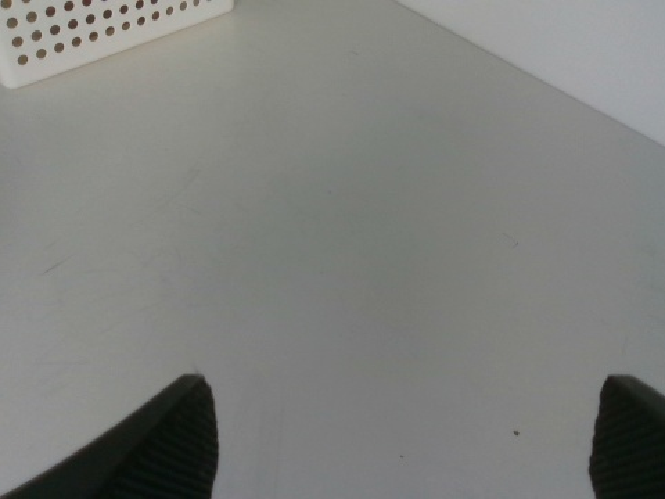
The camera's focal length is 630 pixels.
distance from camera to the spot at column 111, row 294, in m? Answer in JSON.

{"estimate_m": 0.407}

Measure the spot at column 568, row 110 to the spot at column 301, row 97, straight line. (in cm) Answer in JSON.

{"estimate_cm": 25.1}

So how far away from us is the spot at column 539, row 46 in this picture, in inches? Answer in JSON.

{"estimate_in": 24.7}

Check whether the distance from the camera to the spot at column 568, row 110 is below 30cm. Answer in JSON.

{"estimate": false}

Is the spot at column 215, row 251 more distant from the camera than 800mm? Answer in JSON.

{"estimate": false}

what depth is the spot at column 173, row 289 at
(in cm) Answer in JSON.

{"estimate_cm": 41.3}

